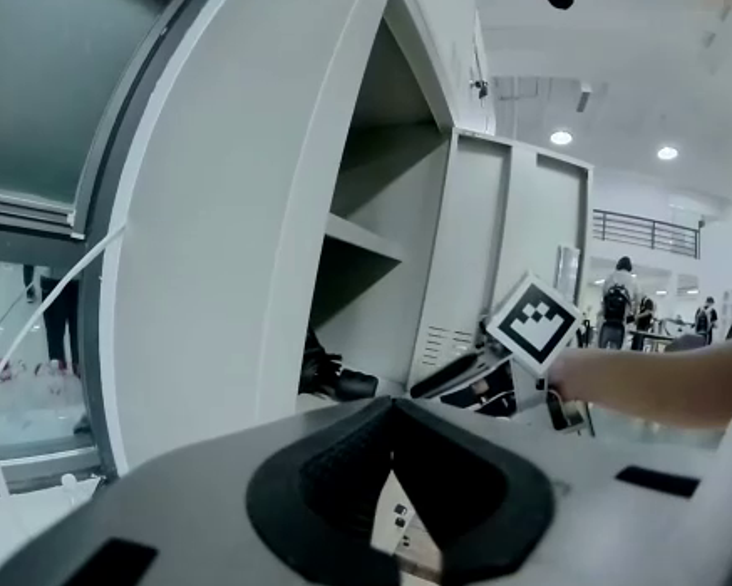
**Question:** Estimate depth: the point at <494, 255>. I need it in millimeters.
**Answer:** 350 mm

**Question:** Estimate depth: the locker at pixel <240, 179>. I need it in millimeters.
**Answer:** 125 mm

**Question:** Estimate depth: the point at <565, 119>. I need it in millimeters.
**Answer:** 3219 mm

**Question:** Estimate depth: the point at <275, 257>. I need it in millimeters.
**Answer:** 119 mm

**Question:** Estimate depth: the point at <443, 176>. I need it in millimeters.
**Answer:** 365 mm

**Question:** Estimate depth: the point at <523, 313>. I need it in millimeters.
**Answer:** 194 mm

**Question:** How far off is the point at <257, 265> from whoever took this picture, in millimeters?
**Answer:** 122 mm

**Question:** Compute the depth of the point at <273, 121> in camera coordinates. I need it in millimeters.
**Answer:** 119 mm

